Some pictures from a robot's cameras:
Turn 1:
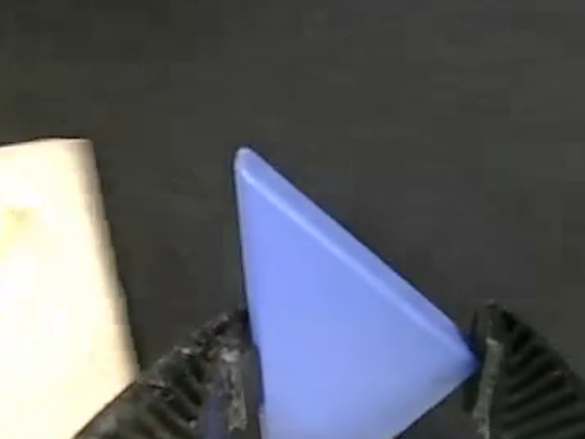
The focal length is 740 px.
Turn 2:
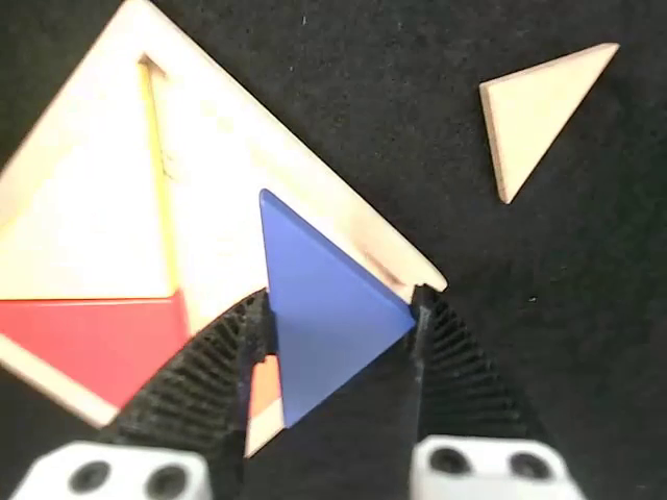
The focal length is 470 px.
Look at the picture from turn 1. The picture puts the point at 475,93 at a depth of 156 millimetres.
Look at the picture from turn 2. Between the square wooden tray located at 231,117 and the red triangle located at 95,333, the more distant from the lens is the red triangle.
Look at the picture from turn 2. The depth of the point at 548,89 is 127 millimetres.
